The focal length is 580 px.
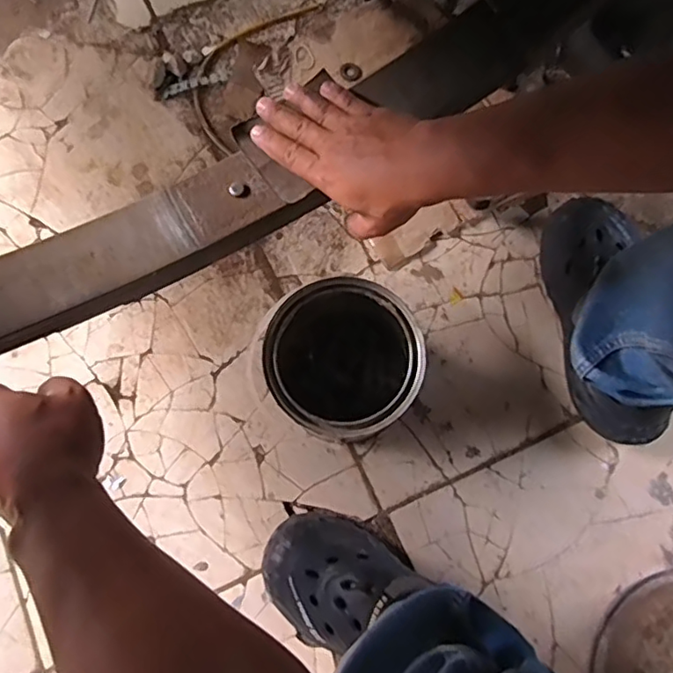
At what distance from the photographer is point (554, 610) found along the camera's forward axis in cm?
63.0

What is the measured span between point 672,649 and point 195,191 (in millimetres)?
572

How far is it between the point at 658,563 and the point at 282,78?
73.1cm

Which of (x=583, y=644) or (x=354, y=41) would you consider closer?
(x=583, y=644)

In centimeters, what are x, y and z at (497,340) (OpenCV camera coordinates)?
(19.2, 0.4, 70.3)

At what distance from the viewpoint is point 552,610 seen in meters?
0.630

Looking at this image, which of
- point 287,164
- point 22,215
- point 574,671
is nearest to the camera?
point 287,164

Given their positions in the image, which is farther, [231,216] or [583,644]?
[583,644]

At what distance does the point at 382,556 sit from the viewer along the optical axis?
2.048 ft

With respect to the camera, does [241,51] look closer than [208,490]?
No

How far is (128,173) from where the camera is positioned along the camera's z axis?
0.754m

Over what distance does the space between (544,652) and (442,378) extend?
0.300 metres

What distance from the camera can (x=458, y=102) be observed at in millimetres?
482

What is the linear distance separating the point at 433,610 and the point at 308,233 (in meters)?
0.455

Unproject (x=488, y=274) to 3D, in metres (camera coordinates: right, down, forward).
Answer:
(0.189, -0.079, 0.727)

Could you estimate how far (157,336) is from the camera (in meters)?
0.714

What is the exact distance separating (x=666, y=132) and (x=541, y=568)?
1.631 feet

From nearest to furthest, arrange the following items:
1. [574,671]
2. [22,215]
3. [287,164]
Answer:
[287,164] → [574,671] → [22,215]

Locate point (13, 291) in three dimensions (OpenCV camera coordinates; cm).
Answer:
(-24.0, -3.4, 41.9)

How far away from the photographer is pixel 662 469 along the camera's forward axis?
661 mm

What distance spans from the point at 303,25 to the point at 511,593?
760 millimetres

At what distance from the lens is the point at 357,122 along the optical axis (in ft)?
1.443

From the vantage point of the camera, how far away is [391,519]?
662 millimetres
